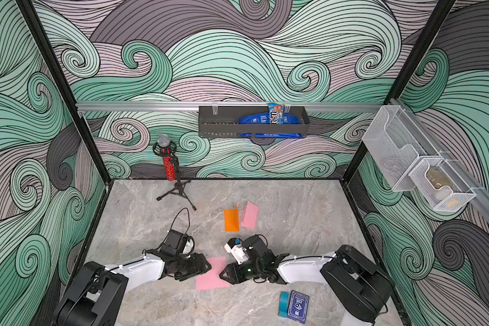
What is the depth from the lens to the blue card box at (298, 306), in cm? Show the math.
Actual size ≈ 9.0 cm
Opposite edges: (296, 320), (300, 292)
Size in pixels = √((300 - 296)² + (320 - 292)²) = 28 px
Focal length ≈ 250 px
Depth = focal length · actual size / size in pixels = 250 · 9.0 / 28 = 80.4 cm
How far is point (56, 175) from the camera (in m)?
0.891
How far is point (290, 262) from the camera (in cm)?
65.0
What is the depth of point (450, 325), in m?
0.730
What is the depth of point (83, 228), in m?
1.073
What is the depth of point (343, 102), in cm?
96.8
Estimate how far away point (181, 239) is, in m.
0.761
